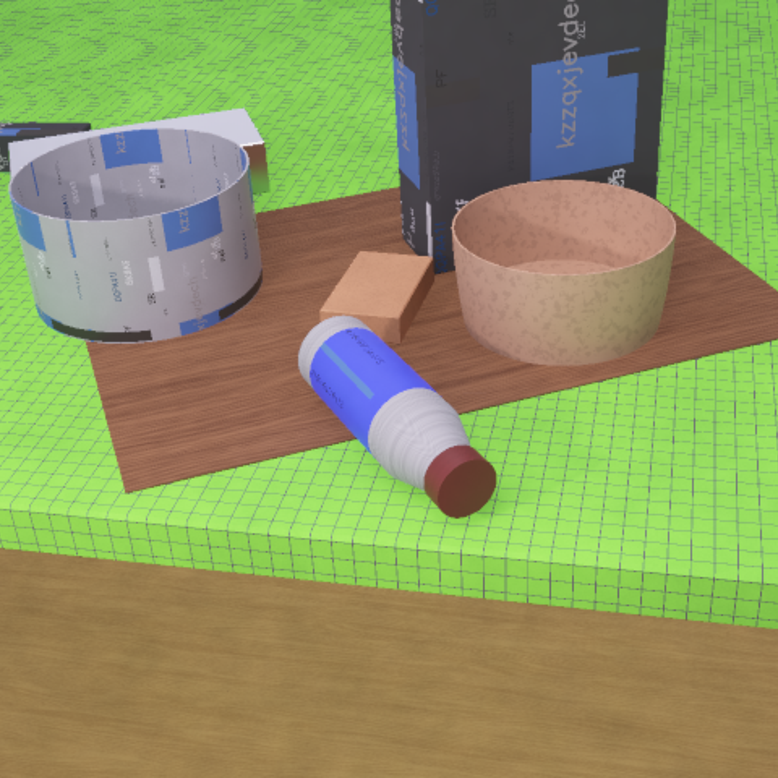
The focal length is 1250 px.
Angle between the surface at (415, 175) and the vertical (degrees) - 0°
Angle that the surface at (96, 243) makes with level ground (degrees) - 90°
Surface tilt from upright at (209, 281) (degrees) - 0°
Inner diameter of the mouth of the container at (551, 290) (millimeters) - 120 millimetres
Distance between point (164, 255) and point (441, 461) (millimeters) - 233 millimetres
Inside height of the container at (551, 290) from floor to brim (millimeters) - 50 millimetres
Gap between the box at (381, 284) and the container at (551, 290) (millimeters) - 23 millimetres
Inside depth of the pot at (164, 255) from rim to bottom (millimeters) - 73 millimetres
